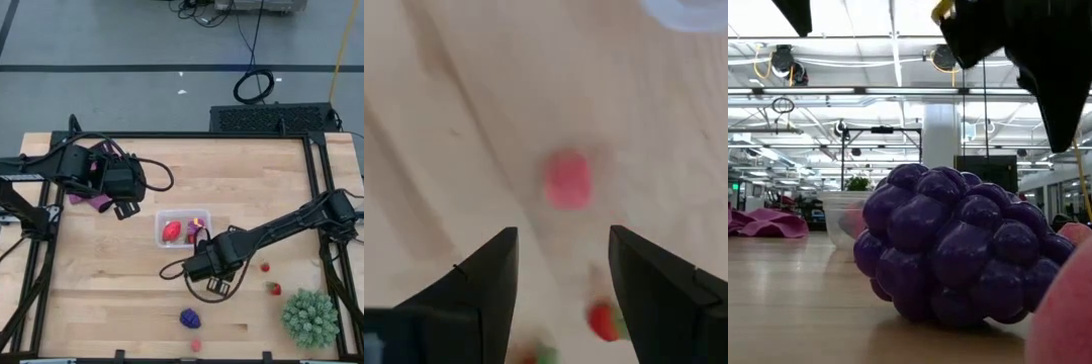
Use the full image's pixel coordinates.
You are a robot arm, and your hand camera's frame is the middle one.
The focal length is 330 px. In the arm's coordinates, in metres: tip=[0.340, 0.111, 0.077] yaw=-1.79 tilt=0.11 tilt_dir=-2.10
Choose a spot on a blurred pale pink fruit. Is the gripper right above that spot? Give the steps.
Blurred pale pink fruit: pixel (567, 179)
Where the gripper would land: (533, 160)
Gap right in the picture ≈ 0.020 m
Gap up in the picture ≈ -0.013 m
Picture right, in the arm's axes = (cos(yaw), sin(yaw)) = (cos(-1.79), sin(-1.79)) = (-0.217, -0.976)
Picture up, in the arm's axes = (-sin(yaw), cos(yaw)) = (0.976, -0.217)
Move = gap right × picture right + gap up × picture up = 0.020 × (-0.217, -0.976) + (-0.013) × (0.976, -0.217) = (-0.017, -0.017) m
Goal = tip + move = (0.340, 0.111) + (-0.017, -0.017) = (0.323, 0.094) m
Length of the move = √((-0.017)² + (-0.017)²) = 0.024 m
Lined up (within 0.02 m)? 0.024 ≥ 0.02, so no
